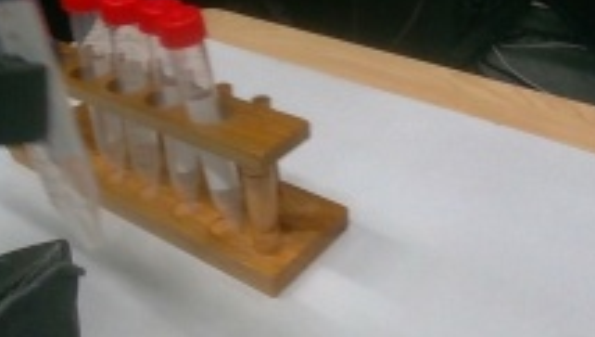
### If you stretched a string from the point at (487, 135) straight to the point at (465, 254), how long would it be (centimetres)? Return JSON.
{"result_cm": 12.3}

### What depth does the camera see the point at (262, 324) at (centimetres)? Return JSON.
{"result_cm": 28.9}

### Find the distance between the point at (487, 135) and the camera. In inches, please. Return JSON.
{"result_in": 16.2}

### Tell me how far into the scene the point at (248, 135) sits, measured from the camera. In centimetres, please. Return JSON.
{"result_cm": 27.0}

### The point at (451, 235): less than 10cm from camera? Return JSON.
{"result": false}

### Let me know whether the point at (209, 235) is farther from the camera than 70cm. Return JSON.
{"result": false}

